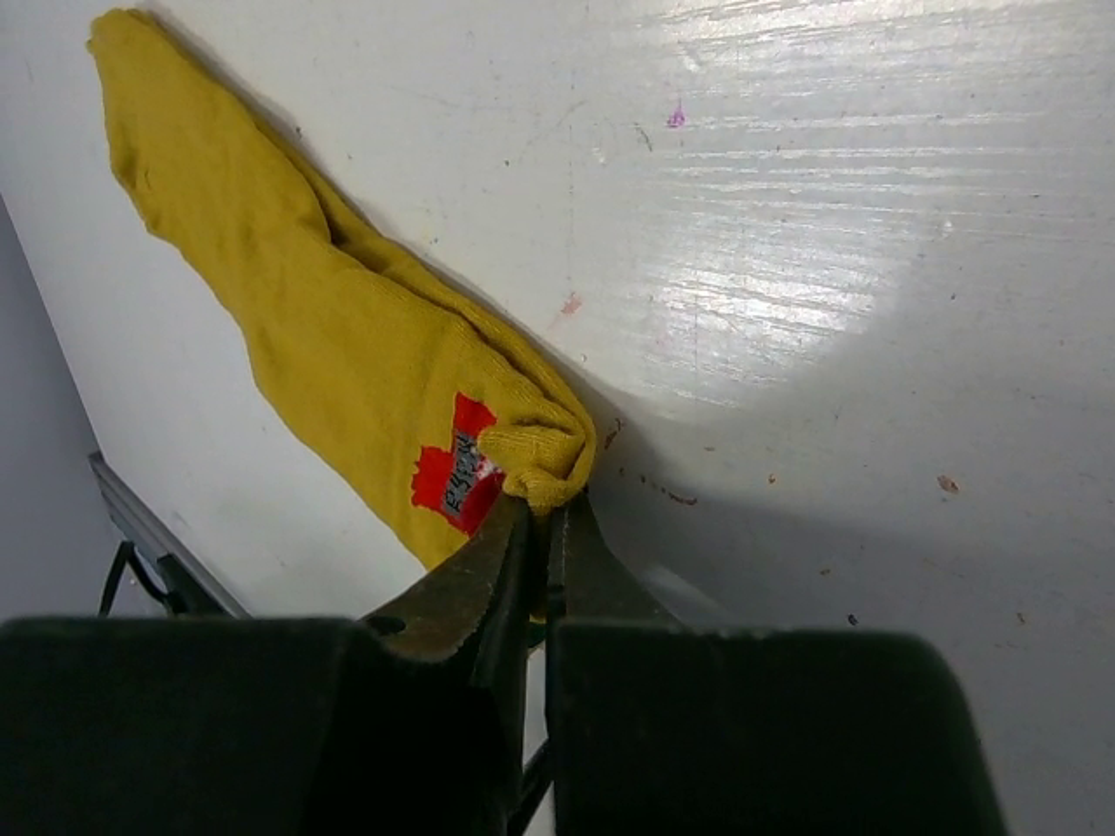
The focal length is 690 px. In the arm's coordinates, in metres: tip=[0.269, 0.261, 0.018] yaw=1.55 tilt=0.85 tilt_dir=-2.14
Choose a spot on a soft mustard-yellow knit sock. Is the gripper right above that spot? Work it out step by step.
Soft mustard-yellow knit sock: pixel (396, 378)
Where the gripper would land: (572, 485)
Offset right in the picture ~ -0.049 m
Offset up in the picture ~ 0.015 m
Picture right, in the arm's axes = (cos(yaw), sin(yaw)) = (cos(1.55), sin(1.55)) = (0.021, 1.000)
Picture up, in the arm's axes = (-sin(yaw), cos(yaw)) = (-1.000, 0.021)
Move = offset right * picture right + offset up * picture up = -0.049 * (0.021, 1.000) + 0.015 * (-1.000, 0.021) = (-0.016, -0.049) m
Goal = tip + move = (0.269, 0.261) + (-0.016, -0.049) = (0.253, 0.212) m
Length of the move = sqrt((-0.016)**2 + (-0.049)**2) = 0.052 m
Lined up (within 0.02 m)? 0.052 >= 0.02, so no
